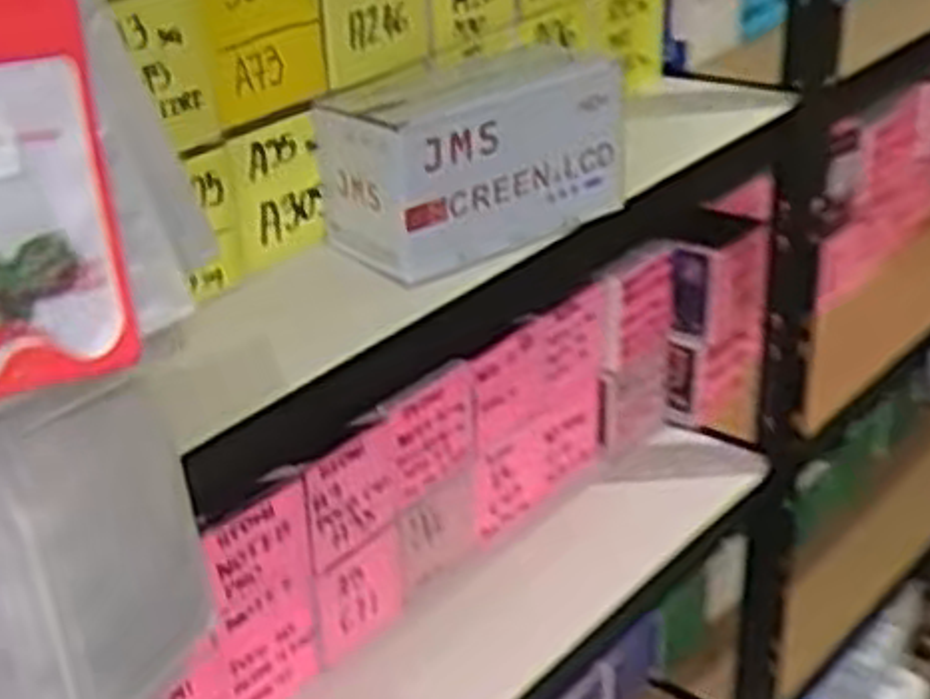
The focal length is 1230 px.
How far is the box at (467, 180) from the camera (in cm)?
79.4
